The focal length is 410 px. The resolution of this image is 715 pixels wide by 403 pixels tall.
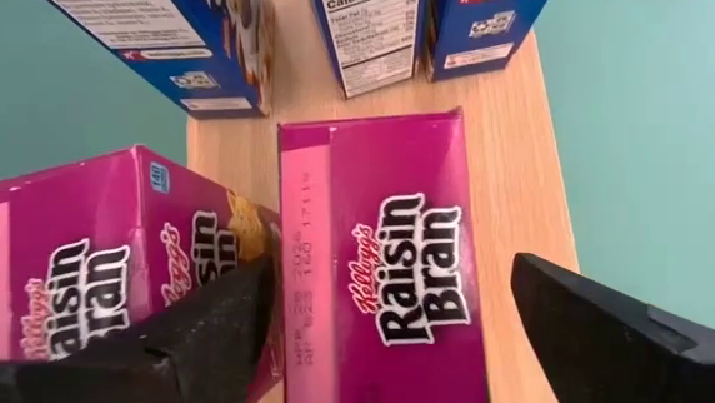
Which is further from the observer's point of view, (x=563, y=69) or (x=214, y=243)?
(x=563, y=69)

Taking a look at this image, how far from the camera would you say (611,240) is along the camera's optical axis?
0.726 feet

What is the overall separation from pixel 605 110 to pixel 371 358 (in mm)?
222

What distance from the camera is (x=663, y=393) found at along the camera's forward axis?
59 mm

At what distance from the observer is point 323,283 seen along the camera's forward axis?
0.094 meters

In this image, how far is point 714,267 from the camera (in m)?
0.214

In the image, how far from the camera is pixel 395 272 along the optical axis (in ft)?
0.300

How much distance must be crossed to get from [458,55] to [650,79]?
0.137 meters

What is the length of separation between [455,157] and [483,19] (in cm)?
9.3

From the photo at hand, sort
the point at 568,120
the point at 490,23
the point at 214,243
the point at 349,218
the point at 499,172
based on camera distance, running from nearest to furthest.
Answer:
the point at 349,218 → the point at 214,243 → the point at 490,23 → the point at 499,172 → the point at 568,120

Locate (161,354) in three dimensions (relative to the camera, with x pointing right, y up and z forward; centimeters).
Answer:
(-2.9, -2.2, 5.9)

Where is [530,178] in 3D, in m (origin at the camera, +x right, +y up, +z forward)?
(0.086, 0.011, 0.198)

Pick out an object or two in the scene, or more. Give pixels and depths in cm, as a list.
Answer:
- magenta raisin bran box (394, 278): 9.1 cm

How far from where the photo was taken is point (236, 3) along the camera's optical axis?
0.164 meters

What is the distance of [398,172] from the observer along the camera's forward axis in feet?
0.312

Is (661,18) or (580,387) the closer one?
(580,387)

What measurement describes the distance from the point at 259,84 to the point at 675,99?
23.6cm

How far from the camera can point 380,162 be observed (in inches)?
3.78
